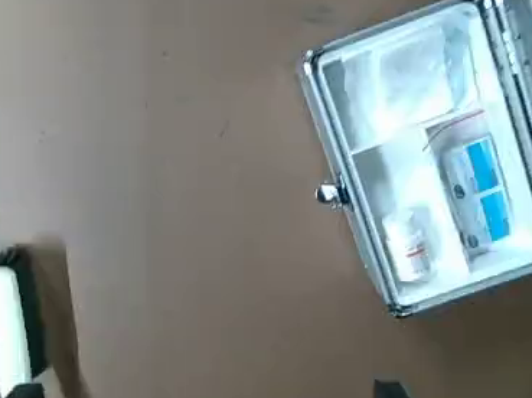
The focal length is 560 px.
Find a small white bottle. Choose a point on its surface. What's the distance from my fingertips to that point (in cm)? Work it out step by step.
Where the fingertips would meet: pixel (214, 387), depth ≈ 15.6 cm
Small white bottle: pixel (405, 240), depth ≈ 50.0 cm
Ahead = object depth − fingertip depth = 50.0 − 15.6 = 34.4 cm
Right of the fingertips ≈ 15.2 cm
Down from the fingertips ≈ -1.1 cm
Straight-line distance = √(ahead² + right² + down²) = √(34.4² + 15.2² + (-1.1)²) = 37.6 cm
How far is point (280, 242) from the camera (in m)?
0.61
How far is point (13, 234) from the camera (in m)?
0.62
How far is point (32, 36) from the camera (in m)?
0.58
